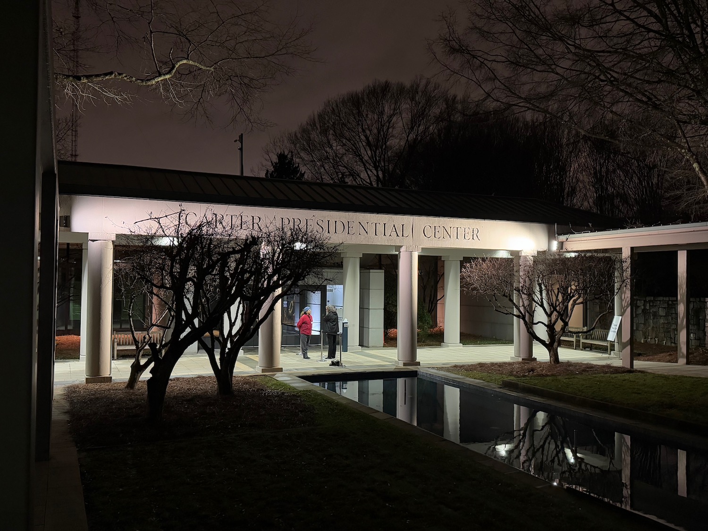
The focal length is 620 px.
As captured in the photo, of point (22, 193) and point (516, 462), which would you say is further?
point (516, 462)

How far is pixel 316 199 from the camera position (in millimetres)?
16297

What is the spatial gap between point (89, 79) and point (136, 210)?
401 cm

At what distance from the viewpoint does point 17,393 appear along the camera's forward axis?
9.44 ft

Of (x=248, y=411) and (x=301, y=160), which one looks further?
(x=301, y=160)

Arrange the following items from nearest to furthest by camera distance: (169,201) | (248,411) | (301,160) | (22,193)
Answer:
(22,193)
(248,411)
(169,201)
(301,160)

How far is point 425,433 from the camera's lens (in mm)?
8727

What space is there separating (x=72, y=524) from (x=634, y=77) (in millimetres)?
9682

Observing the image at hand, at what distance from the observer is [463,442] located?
934 centimetres

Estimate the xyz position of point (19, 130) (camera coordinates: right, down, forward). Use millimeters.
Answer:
(-1562, -629, 2895)

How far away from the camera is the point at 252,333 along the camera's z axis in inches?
466

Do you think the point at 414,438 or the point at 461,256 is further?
the point at 461,256

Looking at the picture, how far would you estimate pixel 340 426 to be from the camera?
9094mm

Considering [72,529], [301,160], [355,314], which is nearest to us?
[72,529]

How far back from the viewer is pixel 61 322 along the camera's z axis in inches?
968

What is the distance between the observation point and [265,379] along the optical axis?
541 inches

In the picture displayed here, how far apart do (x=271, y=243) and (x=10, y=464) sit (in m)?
8.80

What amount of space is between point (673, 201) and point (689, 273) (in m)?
15.3

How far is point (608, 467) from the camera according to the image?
26.4ft

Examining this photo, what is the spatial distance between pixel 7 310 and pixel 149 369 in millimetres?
13508

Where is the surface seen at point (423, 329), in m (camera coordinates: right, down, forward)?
(2.79, 2.59, 25.03)

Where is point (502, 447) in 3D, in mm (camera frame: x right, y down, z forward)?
(2163, 2646, 9016)

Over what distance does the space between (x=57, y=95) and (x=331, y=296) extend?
1319cm
